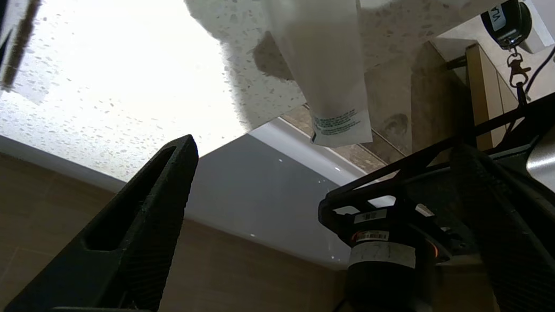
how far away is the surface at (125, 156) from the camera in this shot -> 305 millimeters.
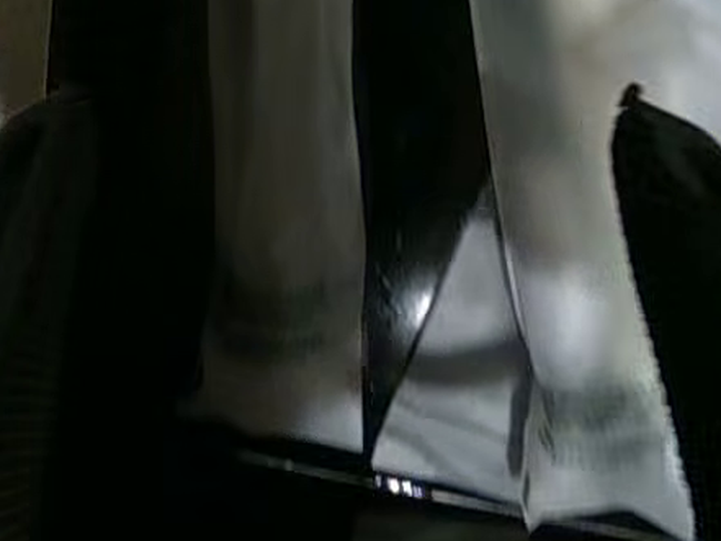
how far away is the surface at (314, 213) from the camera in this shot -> 198 millimeters.
